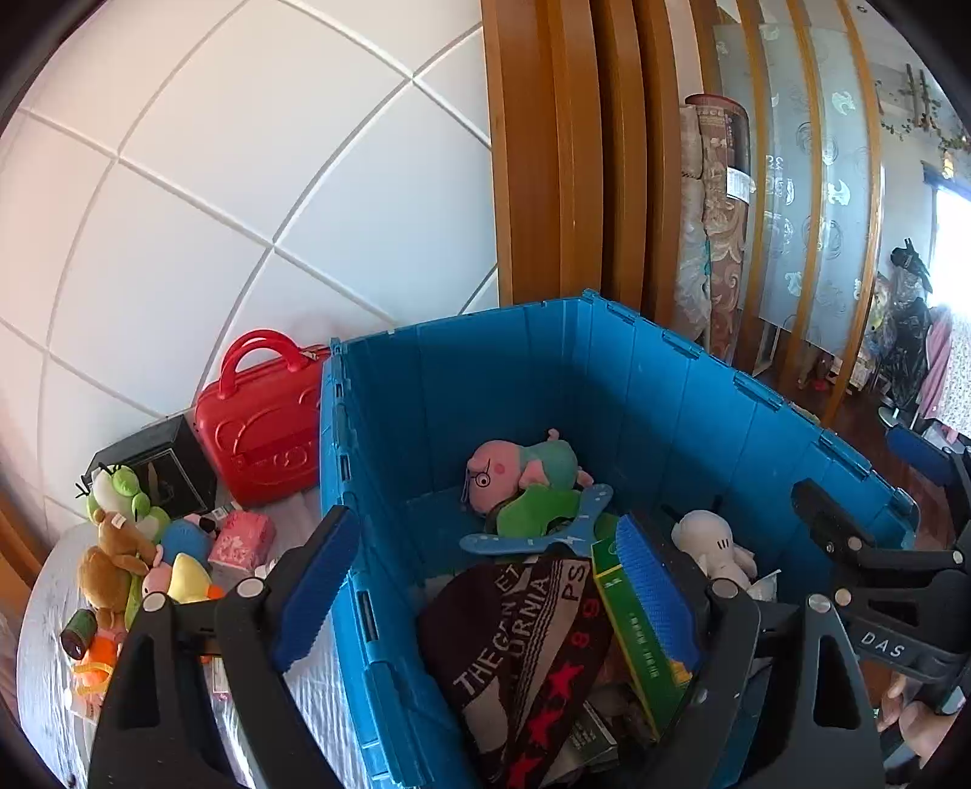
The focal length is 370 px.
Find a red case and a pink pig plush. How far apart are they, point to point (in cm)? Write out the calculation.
Red case: pixel (258, 420), depth ≈ 51.9 cm
Pink pig plush: pixel (500, 470), depth ≈ 56.5 cm
Offset in the image plane ≈ 39.3 cm
Depth offset = 56.5 − 51.9 = 4.6 cm
Distance = √(offset in the image plane² + depth offset²) = √(39.3² + 4.6²) = 39.6 cm
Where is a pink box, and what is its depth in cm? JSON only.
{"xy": [244, 541], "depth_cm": 47.6}
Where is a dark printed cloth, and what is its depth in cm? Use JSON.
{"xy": [514, 642], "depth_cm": 24.3}
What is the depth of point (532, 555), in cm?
44.6
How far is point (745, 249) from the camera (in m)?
0.90
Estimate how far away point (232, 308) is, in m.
0.56
